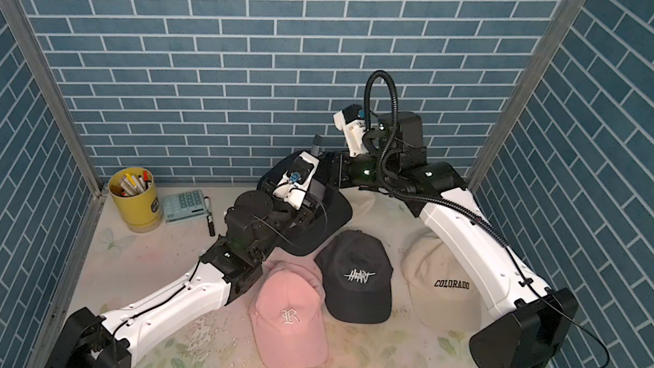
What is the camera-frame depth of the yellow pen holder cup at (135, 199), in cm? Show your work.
Opposite edges: (135, 167), (135, 231)
Real size ≈ 18.0 cm
Apparent size = 231 - 167 = 64 px
Focal length ≈ 390 px
Distance = focal length · real size / apparent size = 390 · 18.0 / 64 = 109.7 cm
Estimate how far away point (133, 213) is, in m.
1.081
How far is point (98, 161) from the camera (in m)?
1.201
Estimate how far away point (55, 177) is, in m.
1.051
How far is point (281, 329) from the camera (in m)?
0.885
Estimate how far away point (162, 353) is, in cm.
89.9
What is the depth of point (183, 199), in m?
1.176
